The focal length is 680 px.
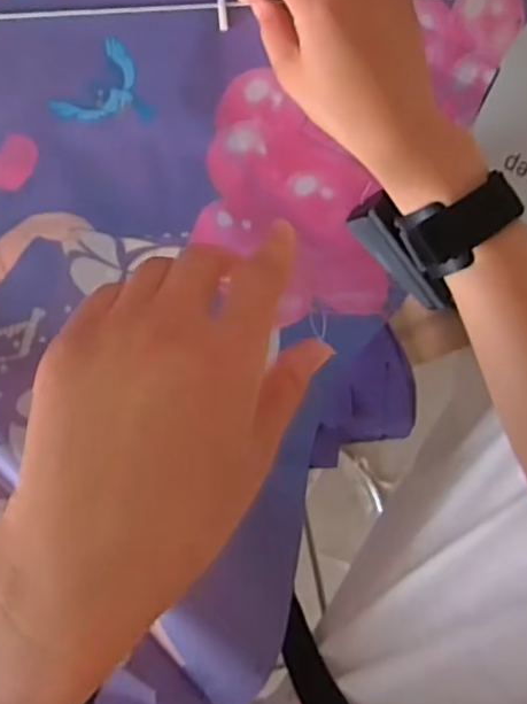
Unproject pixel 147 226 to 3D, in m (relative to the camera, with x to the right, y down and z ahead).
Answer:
(-0.067, -0.077, 0.397)

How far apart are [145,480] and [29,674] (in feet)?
0.18

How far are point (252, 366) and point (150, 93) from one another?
21.2 cm

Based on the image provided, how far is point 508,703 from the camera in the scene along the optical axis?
1.429 feet

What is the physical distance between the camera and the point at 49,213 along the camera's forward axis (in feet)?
1.29

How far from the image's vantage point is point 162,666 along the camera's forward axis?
1.515 feet

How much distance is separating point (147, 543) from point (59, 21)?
28.8cm

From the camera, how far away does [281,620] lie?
0.46 metres

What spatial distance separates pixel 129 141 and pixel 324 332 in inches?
6.38

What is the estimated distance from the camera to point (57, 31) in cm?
35.9

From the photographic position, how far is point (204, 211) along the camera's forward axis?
39.5 cm

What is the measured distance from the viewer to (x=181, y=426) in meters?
0.22

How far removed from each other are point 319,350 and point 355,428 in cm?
17.9

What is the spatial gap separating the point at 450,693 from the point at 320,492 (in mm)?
529

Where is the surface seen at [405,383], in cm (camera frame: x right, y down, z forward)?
(9.0, 1.4, 43.8)

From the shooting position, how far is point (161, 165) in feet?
1.27

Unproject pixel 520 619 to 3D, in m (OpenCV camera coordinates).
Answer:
(0.153, 0.150, 0.437)

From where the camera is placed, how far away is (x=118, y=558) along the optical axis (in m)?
0.21
